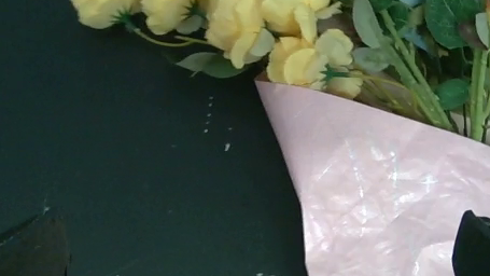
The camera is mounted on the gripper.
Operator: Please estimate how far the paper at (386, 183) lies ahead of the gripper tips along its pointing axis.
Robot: approximately 0.135 m
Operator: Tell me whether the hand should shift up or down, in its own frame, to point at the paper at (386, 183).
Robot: down
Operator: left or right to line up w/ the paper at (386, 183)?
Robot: right
